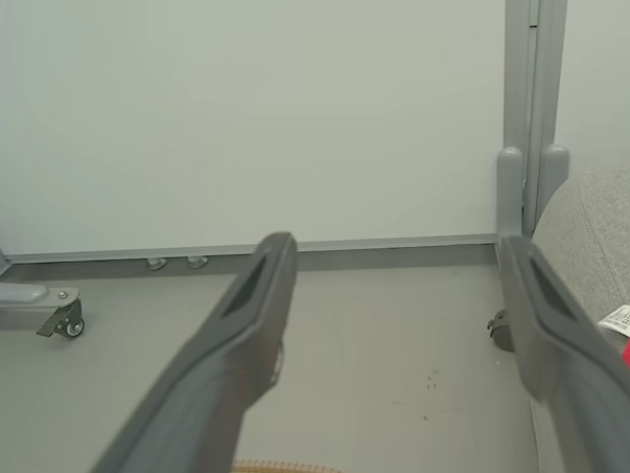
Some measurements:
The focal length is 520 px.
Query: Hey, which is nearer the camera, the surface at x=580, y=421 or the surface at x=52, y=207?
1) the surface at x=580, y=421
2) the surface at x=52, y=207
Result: 1)
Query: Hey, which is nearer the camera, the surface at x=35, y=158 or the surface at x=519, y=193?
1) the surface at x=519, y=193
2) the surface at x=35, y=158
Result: 1)
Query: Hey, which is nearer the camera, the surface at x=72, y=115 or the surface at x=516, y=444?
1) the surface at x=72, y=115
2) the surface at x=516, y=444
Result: 2)
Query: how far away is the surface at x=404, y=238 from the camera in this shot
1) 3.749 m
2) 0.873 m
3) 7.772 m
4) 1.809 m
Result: 2)
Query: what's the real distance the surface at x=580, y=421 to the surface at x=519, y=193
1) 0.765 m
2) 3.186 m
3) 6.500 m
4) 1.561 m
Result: 1)
